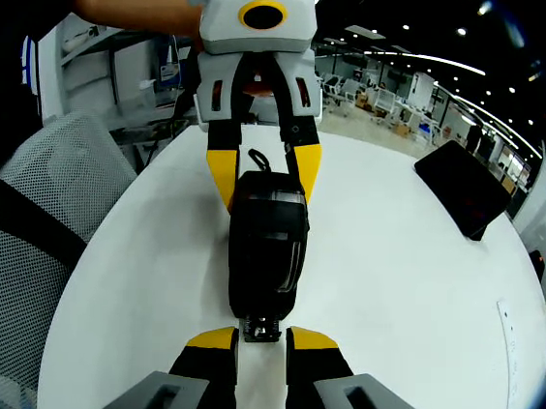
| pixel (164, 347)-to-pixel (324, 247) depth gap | 0.093 m |
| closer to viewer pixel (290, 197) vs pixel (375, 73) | pixel (290, 197) |
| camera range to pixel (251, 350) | 0.118 m |
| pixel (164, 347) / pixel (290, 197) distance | 0.140 m |
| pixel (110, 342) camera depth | 0.096 m |
